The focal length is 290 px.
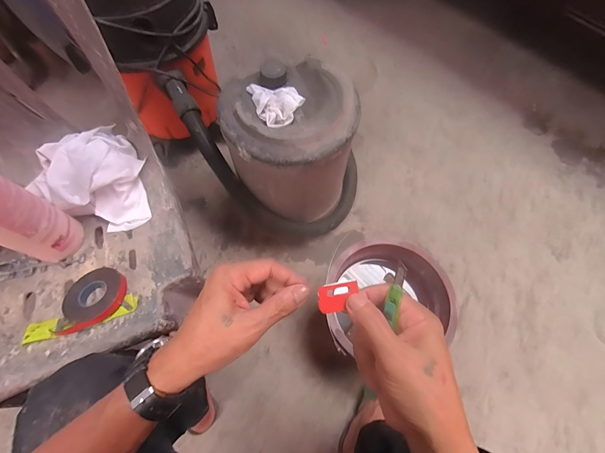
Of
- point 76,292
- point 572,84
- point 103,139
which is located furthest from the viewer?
point 572,84

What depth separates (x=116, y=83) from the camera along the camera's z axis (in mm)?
426

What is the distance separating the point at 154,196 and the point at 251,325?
0.343m

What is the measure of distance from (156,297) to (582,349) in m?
1.029

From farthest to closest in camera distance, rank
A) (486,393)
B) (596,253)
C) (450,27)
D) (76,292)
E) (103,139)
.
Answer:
(450,27) → (596,253) → (486,393) → (103,139) → (76,292)

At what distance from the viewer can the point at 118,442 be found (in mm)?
244

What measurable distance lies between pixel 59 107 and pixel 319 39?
3.390 ft

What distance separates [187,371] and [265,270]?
0.105 metres

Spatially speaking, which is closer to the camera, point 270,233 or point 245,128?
point 245,128

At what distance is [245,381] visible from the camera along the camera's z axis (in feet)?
2.409

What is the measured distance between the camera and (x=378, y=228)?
2.980ft

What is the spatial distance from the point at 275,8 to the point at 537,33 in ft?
3.526

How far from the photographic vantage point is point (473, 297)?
819 mm

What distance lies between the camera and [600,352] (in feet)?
2.513

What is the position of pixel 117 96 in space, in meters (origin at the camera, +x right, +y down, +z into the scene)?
(-0.283, -0.199, 0.447)

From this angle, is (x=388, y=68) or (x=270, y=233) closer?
(x=270, y=233)

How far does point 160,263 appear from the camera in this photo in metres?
0.441

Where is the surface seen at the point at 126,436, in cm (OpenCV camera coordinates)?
(-14.8, 17.6, 24.5)

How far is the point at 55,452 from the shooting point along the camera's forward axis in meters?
0.239

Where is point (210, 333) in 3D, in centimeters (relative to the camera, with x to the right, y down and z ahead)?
(-7.5, 8.7, 23.9)

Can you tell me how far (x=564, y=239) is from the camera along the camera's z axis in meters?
0.885

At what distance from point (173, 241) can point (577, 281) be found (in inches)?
42.09

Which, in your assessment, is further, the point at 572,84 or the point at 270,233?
the point at 572,84
